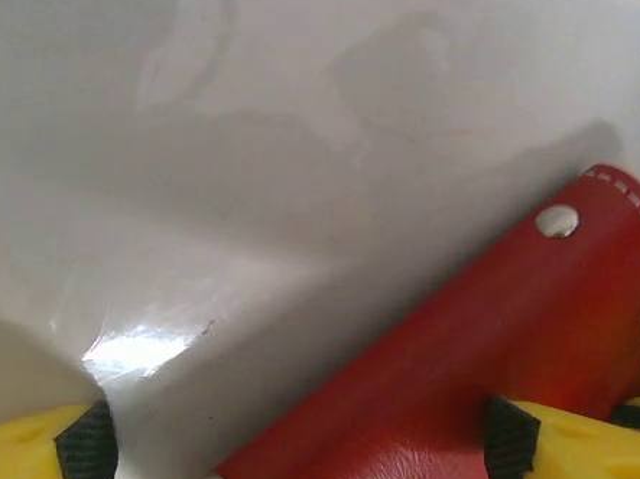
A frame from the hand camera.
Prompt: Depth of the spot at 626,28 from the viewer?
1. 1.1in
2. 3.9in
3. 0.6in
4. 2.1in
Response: 2

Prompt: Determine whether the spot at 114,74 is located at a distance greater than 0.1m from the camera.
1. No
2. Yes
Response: 1

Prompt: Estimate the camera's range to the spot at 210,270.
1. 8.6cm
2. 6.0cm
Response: 1

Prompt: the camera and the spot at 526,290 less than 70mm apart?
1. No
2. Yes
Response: 1

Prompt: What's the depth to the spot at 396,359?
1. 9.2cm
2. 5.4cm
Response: 1

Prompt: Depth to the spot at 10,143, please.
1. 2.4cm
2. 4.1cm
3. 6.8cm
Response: 3

